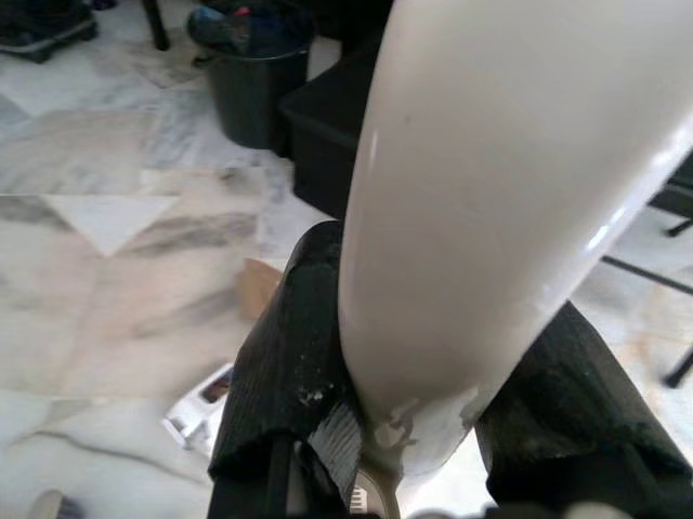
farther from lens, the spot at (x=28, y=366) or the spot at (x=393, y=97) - The spot at (x=28, y=366).
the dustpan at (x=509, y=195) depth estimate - 3 in.
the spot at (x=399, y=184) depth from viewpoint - 3 in.
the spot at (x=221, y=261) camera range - 36 in.
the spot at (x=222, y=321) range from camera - 33 in.
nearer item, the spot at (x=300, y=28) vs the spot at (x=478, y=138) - The spot at (x=478, y=138).
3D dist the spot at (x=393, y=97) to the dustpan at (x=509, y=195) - 1 in.
